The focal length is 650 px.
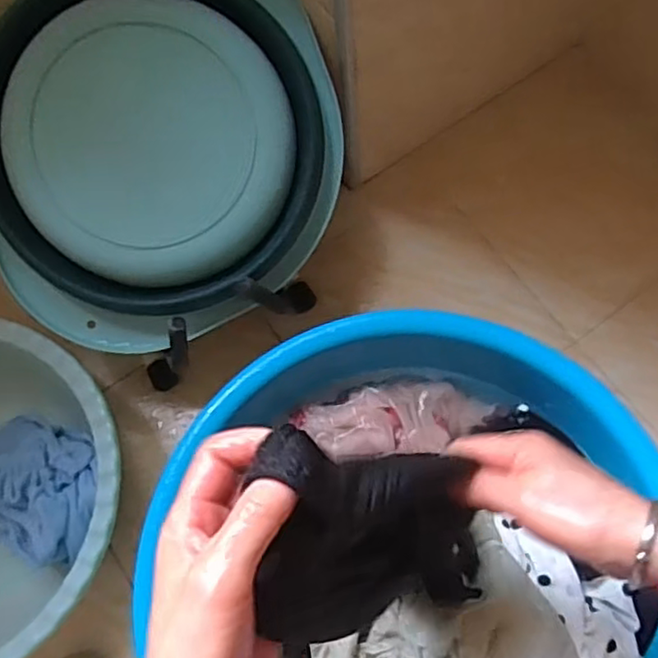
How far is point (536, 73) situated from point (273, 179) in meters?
0.533

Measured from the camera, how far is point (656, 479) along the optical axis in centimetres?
57.9

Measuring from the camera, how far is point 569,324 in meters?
0.799

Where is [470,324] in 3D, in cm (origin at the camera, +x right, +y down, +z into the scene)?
(14.4, -0.5, 65.0)

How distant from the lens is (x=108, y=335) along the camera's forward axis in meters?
0.696

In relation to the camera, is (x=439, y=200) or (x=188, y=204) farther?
(x=439, y=200)

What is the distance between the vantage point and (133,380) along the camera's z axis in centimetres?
81.6

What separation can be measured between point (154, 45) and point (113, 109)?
0.238ft

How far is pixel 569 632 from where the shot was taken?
1.779ft

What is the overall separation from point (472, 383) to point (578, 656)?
0.278m

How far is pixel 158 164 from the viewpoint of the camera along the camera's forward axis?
648mm

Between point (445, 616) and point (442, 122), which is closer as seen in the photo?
point (445, 616)

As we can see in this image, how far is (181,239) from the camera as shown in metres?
0.657

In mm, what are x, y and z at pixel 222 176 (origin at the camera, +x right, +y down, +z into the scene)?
(-104, -150, 644)

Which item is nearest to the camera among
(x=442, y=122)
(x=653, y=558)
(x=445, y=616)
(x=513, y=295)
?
(x=653, y=558)

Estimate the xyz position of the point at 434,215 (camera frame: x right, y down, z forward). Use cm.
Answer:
(14.3, -15.4, 87.7)

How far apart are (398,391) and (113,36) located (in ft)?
1.478

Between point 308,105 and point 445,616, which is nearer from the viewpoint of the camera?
point 445,616

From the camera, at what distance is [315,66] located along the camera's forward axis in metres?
0.661

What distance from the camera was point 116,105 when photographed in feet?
2.092

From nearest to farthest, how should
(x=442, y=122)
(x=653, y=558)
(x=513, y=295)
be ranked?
(x=653, y=558), (x=513, y=295), (x=442, y=122)

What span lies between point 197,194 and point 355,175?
0.900 feet

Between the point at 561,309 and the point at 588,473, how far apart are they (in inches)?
19.57
